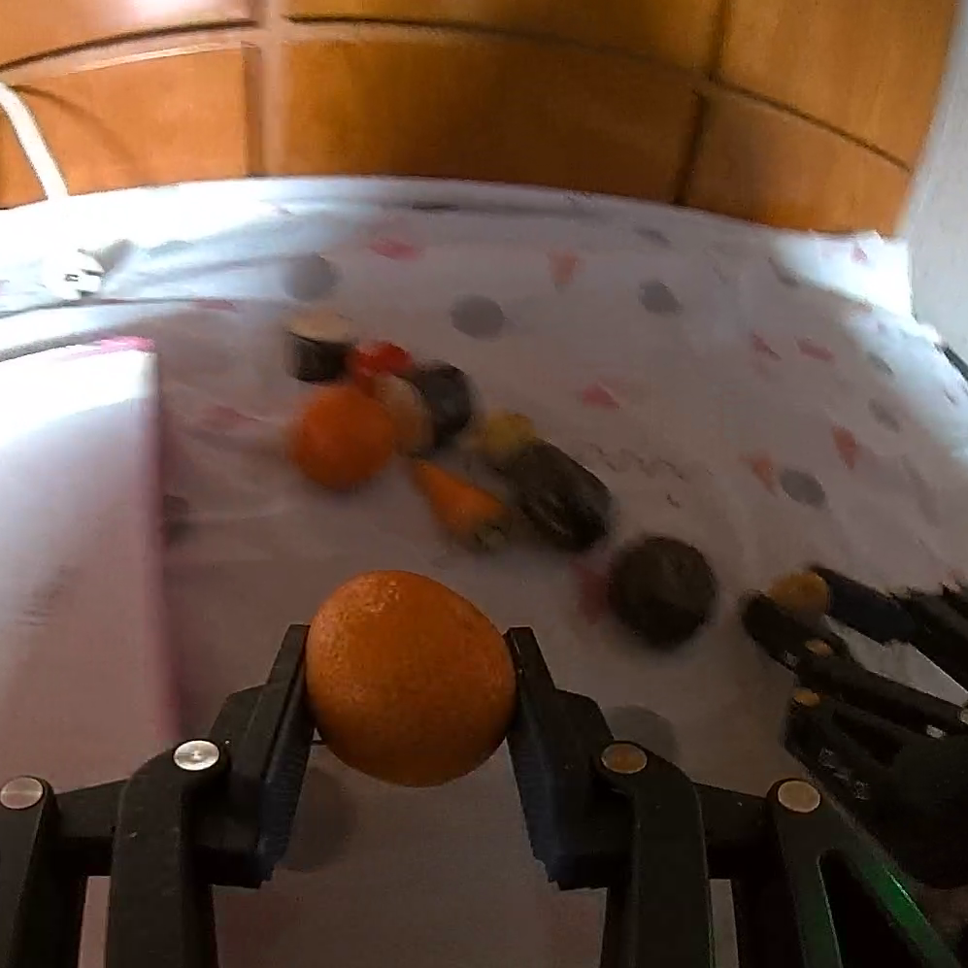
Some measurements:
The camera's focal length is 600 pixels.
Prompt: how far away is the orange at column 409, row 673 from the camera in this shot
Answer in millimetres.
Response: 91 millimetres

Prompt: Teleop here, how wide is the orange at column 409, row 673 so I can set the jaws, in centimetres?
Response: 3.5 centimetres

